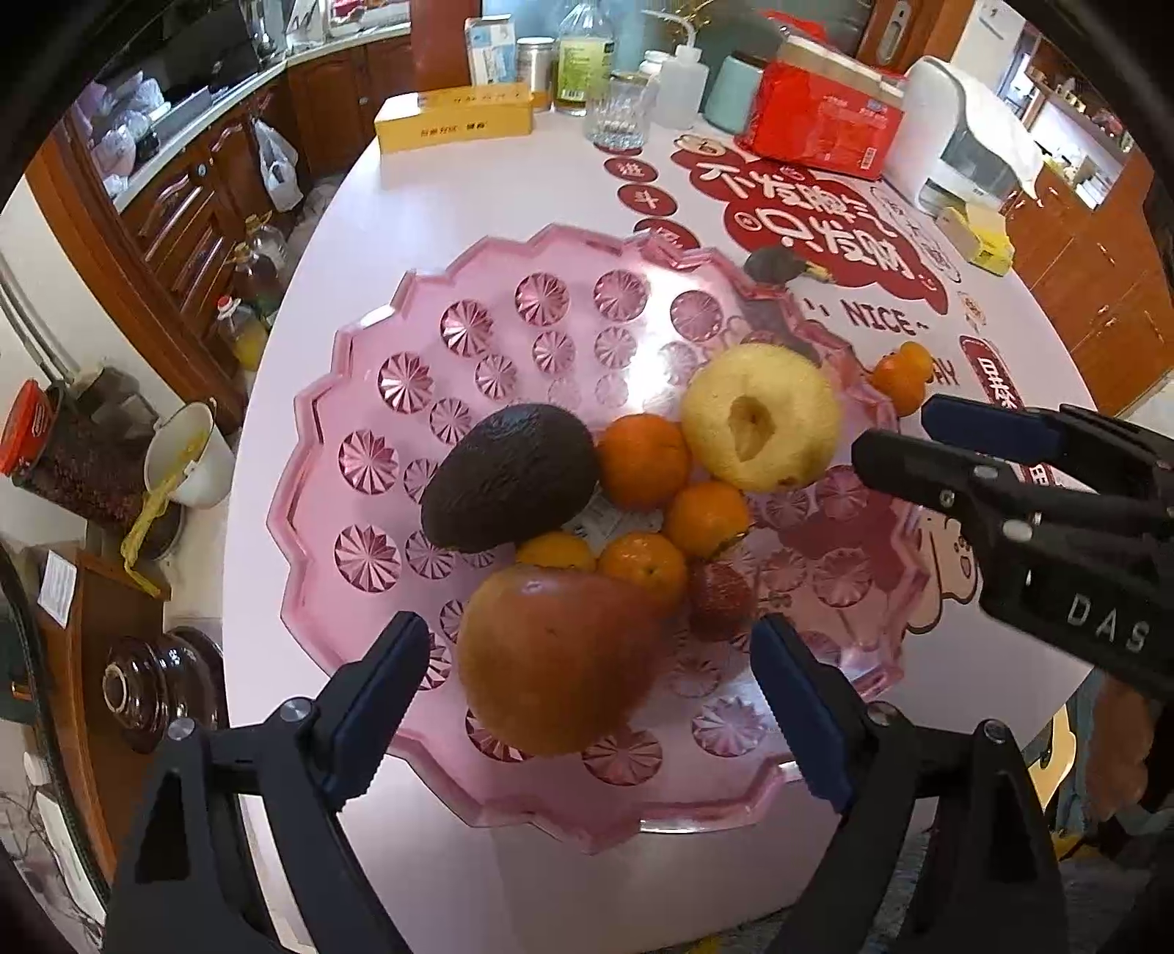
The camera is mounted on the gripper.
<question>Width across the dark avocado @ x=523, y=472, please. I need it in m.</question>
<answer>0.074 metres</answer>
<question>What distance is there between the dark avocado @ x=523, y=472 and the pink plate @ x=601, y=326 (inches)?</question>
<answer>4.3 inches</answer>
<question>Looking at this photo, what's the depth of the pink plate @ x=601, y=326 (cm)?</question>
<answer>23.5 centimetres</answer>
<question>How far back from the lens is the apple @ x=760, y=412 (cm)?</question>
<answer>17.0 centimetres</answer>
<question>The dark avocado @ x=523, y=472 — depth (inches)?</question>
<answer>6.9 inches</answer>
